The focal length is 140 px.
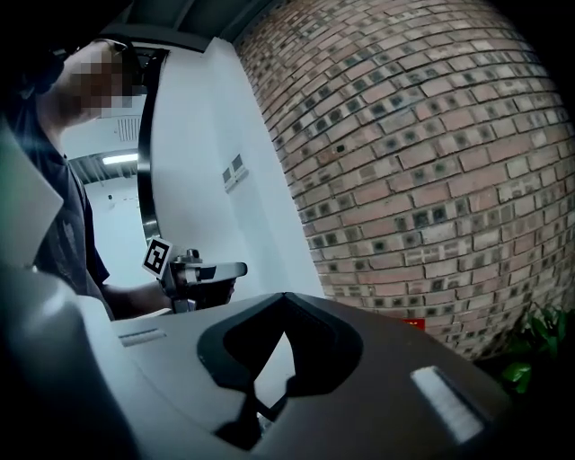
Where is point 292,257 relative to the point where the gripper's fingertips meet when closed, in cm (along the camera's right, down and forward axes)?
(3.0, 6.7, 44.3)

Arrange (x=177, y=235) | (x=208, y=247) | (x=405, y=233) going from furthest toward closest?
1. (x=208, y=247)
2. (x=177, y=235)
3. (x=405, y=233)

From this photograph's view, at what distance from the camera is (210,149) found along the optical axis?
0.52 meters

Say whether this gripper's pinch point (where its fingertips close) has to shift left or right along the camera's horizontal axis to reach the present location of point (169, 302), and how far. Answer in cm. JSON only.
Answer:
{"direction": "left", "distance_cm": 20.0}

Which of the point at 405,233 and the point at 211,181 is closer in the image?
the point at 405,233

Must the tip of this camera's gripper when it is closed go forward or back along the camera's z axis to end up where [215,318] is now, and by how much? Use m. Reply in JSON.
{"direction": "back", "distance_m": 0.047}

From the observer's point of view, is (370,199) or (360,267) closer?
(370,199)

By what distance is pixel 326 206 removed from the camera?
0.51 meters

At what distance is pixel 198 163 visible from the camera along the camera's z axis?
482 millimetres

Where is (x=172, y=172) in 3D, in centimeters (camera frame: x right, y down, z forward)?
(-44.7, -22.0, 41.0)

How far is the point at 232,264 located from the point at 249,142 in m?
0.54

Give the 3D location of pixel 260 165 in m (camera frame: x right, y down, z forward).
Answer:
(-0.114, -0.266, 0.539)

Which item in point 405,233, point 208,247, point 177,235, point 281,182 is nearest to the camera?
point 405,233

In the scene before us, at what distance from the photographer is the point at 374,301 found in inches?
18.03

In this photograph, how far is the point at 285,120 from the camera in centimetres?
51.7

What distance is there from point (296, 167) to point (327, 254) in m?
0.40

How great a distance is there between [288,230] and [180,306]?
447 mm

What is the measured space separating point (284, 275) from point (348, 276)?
26.3cm

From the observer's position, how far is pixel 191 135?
0.47 meters

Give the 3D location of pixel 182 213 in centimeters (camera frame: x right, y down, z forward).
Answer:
(-38.5, -5.5, 42.6)

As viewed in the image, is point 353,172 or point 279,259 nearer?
point 353,172

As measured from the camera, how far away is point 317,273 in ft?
2.00

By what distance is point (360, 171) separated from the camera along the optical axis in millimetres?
398

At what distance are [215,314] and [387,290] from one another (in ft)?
1.92

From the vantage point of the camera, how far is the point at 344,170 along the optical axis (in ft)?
1.41

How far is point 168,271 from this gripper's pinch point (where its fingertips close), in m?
0.20

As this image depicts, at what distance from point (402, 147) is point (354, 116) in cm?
19.2
